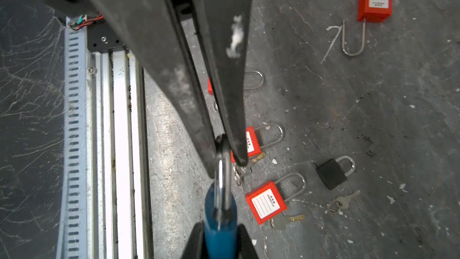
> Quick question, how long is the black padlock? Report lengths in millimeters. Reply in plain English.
It's about 55 mm long.
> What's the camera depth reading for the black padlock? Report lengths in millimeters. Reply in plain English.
The depth is 265 mm.
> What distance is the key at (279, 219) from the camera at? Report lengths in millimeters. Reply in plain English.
Its depth is about 271 mm.
